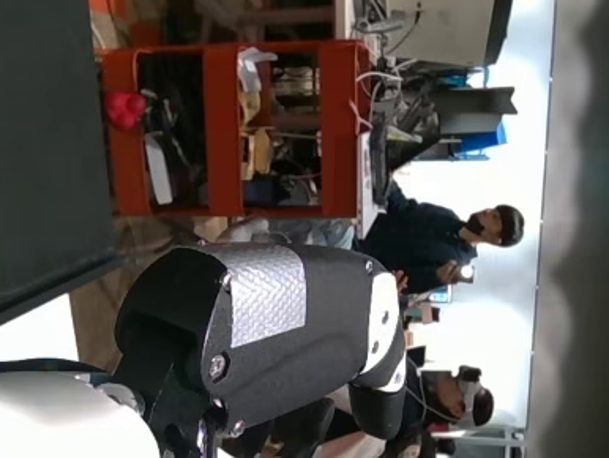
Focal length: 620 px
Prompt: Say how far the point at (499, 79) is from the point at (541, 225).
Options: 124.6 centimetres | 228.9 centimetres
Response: 124.6 centimetres

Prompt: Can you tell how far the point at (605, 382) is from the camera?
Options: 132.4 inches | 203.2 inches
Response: 203.2 inches

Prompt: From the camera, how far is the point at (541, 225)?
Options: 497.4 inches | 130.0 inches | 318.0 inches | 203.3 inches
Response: 203.3 inches

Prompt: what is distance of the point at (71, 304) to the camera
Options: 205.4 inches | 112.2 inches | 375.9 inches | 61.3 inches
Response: 61.3 inches

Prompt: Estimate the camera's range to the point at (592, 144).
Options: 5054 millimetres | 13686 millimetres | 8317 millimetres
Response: 5054 millimetres

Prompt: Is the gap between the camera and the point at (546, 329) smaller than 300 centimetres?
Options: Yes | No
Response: No

